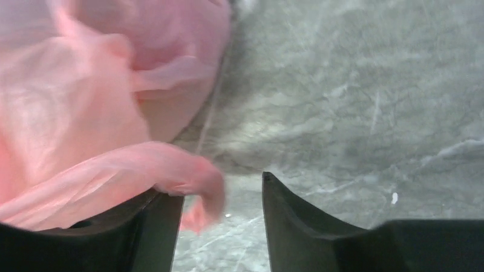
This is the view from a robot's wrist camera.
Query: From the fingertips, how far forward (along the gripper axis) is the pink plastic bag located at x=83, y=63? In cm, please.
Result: Roughly 4.4cm
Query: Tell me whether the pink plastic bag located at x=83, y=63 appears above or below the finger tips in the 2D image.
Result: Above
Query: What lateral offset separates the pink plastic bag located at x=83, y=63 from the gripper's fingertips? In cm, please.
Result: Left 7.6cm
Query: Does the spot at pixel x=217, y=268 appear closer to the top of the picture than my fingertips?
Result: No
